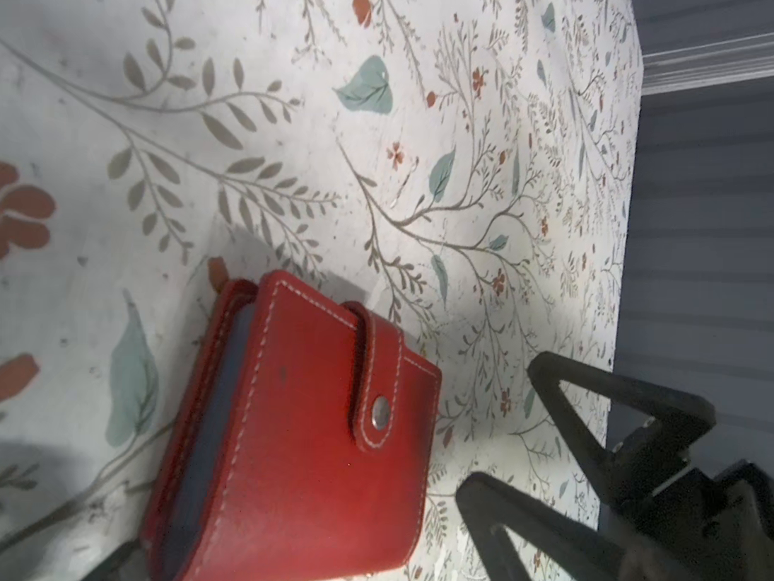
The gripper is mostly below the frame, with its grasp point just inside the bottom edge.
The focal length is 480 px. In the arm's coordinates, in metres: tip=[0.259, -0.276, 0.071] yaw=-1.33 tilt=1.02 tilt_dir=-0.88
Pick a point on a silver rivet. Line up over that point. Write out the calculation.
Silver rivet: pixel (379, 403)
Spot straight below the gripper: (255, 515)
Gap right in the picture ≈ 0.047 m
Gap up in the picture ≈ 0.014 m
Picture right, in the arm's axes = (cos(yaw), sin(yaw)) = (cos(-1.33), sin(-1.33)) = (0.238, -0.971)
Picture up, in the arm's axes = (-sin(yaw), cos(yaw)) = (0.971, 0.238)
Move = gap right × picture right + gap up × picture up = 0.047 × (0.238, -0.971) + 0.014 × (0.971, 0.238) = (0.025, -0.042) m
New position = tip + move = (0.259, -0.276) + (0.025, -0.042) = (0.284, -0.318) m
Distance to move = √(0.025² + (-0.042)²) = 0.049 m
Lined up before the move (within 0.02 m)? 0.049 ≥ 0.02, so no
